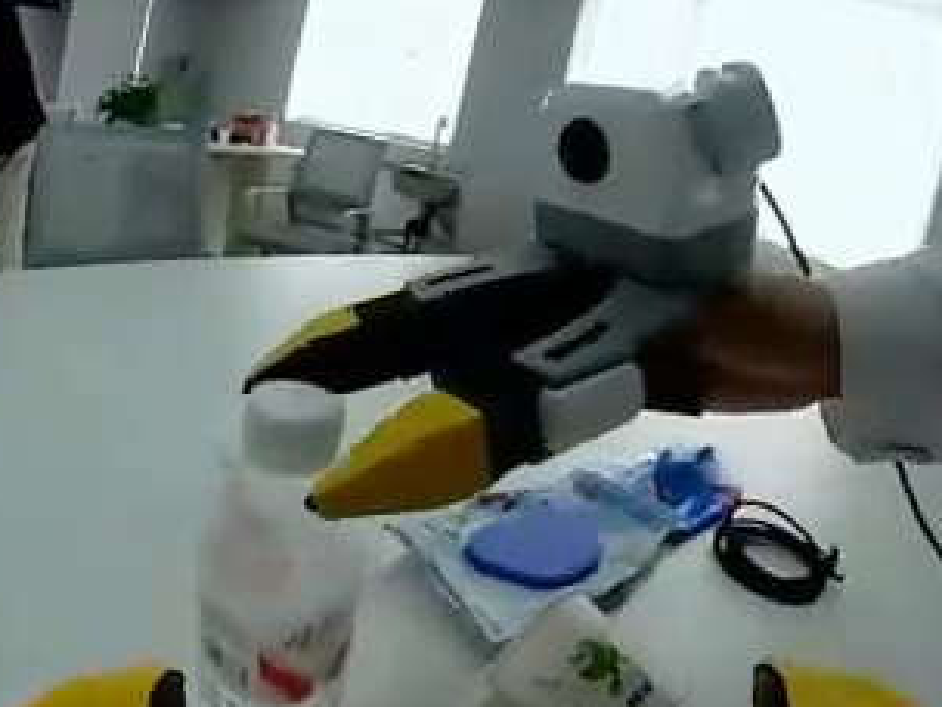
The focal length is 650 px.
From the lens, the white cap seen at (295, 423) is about 191 millimeters away.
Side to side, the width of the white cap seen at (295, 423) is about 31 millimeters.
